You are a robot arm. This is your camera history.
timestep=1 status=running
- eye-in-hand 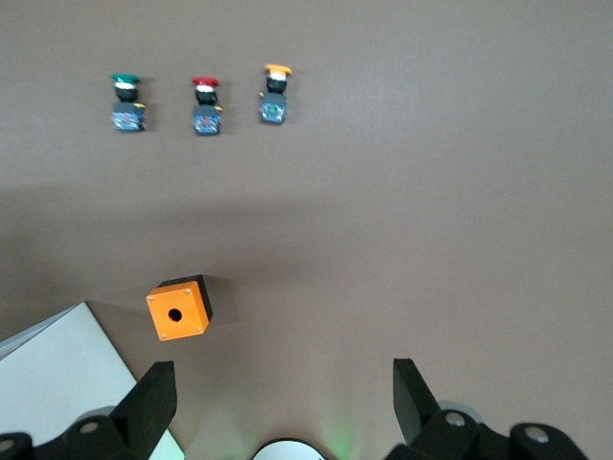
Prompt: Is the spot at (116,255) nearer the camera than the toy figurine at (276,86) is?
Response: no

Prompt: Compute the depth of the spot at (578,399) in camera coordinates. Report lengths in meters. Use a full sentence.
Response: From where the picture was taken, the spot at (578,399) is about 0.680 meters away.

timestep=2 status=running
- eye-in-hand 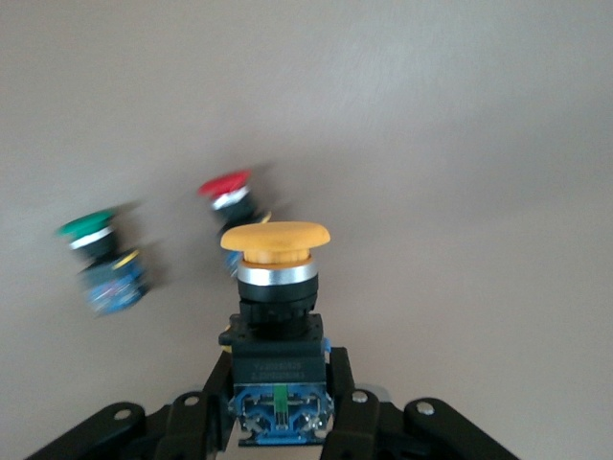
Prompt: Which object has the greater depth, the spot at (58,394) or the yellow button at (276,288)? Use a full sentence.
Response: Comparing how far the spot at (58,394) and the yellow button at (276,288) are from the camera, the farther is the spot at (58,394).

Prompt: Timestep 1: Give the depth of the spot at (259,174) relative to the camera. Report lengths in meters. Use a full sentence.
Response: Along the camera's viewing axis, the spot at (259,174) is 0.589 meters out.

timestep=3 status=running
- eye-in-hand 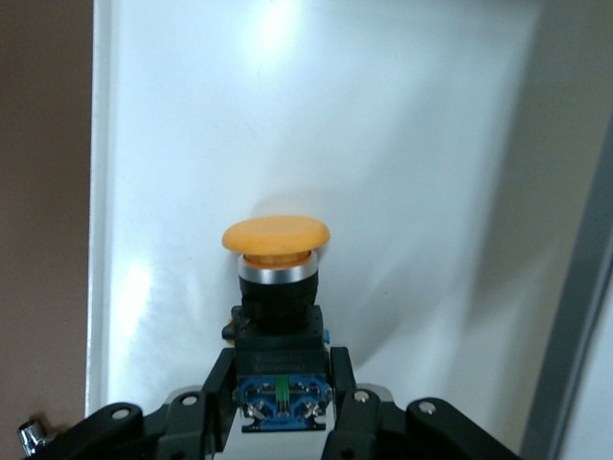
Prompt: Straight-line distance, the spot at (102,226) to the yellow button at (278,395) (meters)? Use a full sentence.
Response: Measured point to point, the spot at (102,226) and the yellow button at (278,395) are 0.124 meters apart.

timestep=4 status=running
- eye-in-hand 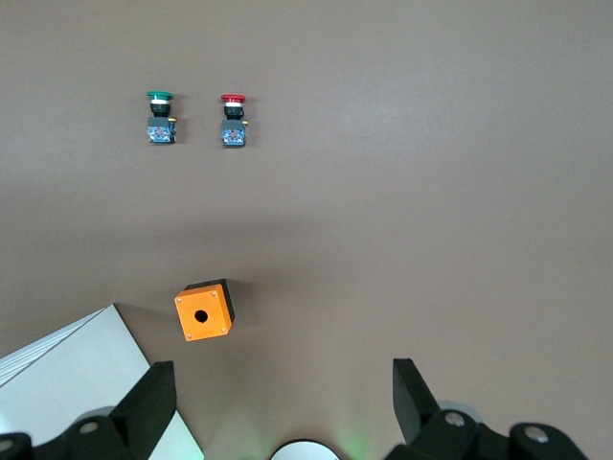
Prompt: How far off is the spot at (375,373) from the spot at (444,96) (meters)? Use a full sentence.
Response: A straight line from the spot at (444,96) to the spot at (375,373) would be 0.504 meters long.

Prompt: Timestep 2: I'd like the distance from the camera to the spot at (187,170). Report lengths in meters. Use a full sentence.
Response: The range from the camera to the spot at (187,170) is 0.303 meters.

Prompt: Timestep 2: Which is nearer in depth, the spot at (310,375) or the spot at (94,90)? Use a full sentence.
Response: Measured from the camera, the closer of the spot at (310,375) and the spot at (94,90) is the spot at (310,375).

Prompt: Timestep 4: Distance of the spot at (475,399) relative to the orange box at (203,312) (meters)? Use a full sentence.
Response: The distance of the orange box at (203,312) from the spot at (475,399) is about 0.535 meters.

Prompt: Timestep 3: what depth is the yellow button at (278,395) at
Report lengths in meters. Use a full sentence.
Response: The depth at the yellow button at (278,395) is 0.137 meters.

